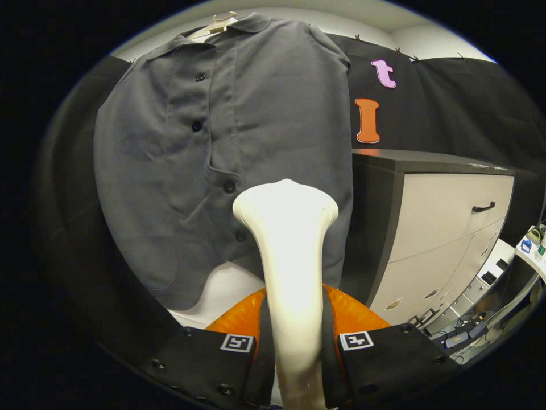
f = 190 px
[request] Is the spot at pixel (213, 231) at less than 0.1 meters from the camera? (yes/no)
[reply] no
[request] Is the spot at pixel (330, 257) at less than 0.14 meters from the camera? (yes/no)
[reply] no
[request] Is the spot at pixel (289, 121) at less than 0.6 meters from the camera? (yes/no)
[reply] yes
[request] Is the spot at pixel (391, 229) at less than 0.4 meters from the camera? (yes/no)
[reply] yes
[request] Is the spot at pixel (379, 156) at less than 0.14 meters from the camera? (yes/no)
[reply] no
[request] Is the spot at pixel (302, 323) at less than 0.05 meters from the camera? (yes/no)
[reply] no
